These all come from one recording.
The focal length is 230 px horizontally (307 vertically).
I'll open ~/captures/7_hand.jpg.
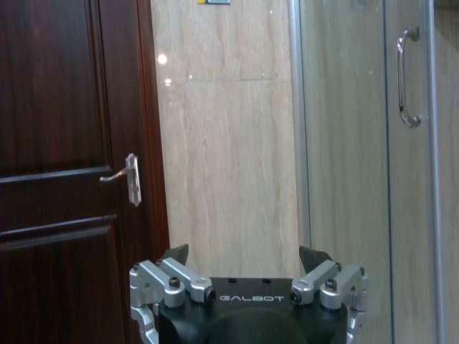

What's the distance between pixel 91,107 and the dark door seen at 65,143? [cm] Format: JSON {"estimate_cm": 13.4}
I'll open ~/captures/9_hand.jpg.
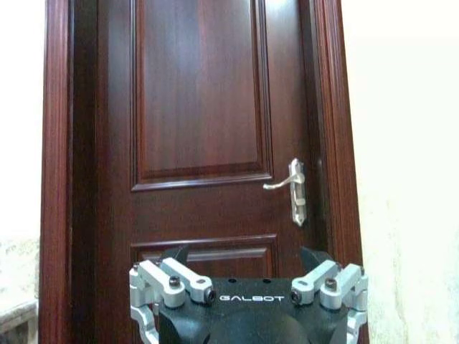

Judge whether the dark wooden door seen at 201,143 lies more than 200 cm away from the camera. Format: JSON {"estimate": false}
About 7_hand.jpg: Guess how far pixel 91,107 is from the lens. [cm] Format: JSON {"estimate_cm": 84.0}
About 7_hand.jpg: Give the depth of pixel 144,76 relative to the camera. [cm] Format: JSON {"estimate_cm": 77.6}
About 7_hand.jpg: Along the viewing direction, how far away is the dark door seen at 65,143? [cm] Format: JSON {"estimate_cm": 82.5}
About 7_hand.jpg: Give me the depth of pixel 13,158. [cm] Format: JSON {"estimate_cm": 79.2}
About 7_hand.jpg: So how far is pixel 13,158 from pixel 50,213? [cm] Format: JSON {"estimate_cm": 17.8}
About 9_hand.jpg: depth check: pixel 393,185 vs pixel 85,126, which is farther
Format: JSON {"estimate": "pixel 85,126"}
